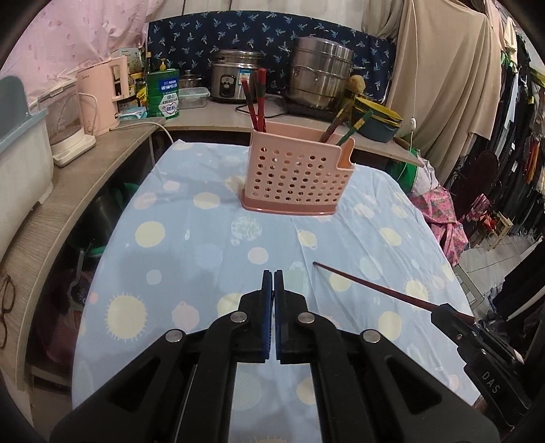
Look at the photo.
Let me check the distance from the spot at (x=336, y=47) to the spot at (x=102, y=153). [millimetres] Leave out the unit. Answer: 877
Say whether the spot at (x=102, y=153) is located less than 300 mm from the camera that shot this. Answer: Nope
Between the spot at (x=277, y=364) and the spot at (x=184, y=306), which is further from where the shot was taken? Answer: spot at (x=184, y=306)
